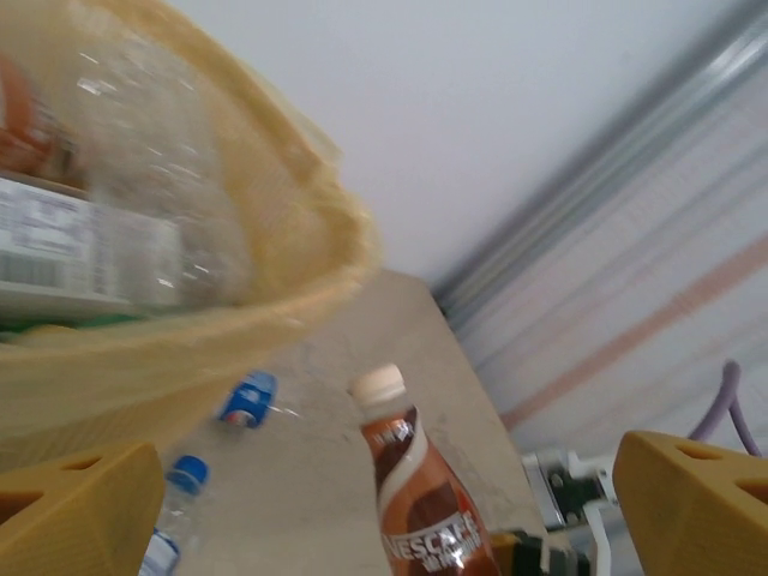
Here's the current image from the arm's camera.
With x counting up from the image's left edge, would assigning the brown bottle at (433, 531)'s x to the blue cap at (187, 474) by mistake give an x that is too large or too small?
too large
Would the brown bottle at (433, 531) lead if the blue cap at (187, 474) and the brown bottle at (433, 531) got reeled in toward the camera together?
yes
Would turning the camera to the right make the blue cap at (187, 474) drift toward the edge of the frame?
yes
